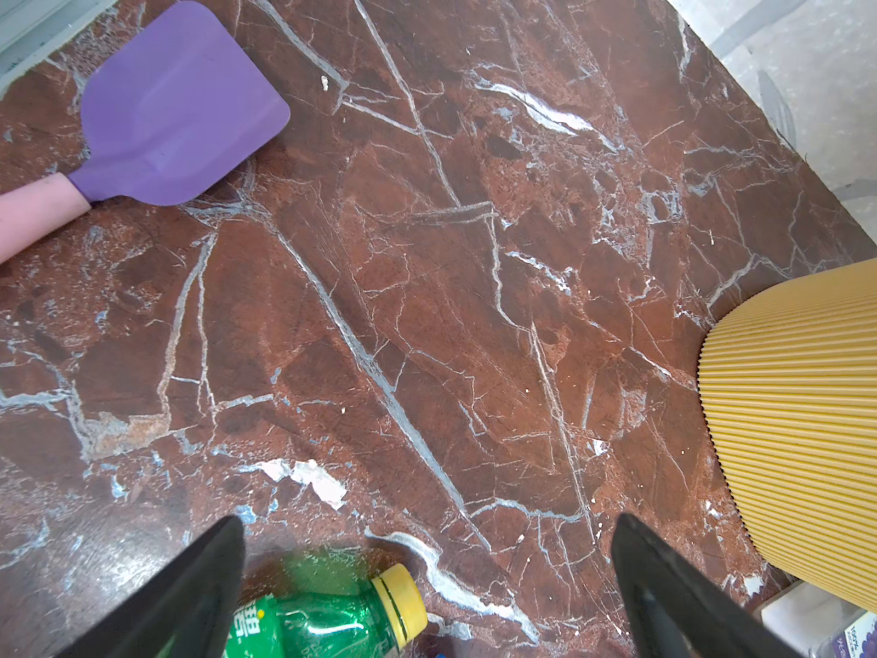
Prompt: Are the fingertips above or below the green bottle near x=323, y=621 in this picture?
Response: The fingertips appear above the green bottle near x=323, y=621 in the picture.

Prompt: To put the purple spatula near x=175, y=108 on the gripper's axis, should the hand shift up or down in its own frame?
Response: You'd move up.

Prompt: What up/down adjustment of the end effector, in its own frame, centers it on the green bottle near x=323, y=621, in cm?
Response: Shift 9.9cm down.

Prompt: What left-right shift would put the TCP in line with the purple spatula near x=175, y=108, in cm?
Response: It comes to 11.9cm to the left.

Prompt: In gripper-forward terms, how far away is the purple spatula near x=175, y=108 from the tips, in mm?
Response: Approx. 145mm.

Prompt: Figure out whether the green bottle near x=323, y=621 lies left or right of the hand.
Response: Left.

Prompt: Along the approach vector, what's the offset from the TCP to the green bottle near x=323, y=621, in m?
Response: Close to 0.033m.

